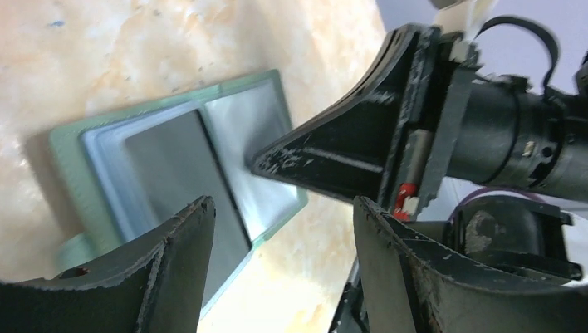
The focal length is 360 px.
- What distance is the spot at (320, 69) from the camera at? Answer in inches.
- 12.7 in.
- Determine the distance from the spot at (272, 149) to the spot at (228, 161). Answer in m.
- 0.026 m.
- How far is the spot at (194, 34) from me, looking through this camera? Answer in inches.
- 8.1 in.
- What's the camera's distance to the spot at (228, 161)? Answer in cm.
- 20.2 cm.
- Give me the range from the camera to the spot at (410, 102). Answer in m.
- 0.183 m.
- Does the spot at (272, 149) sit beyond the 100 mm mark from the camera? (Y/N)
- Y.
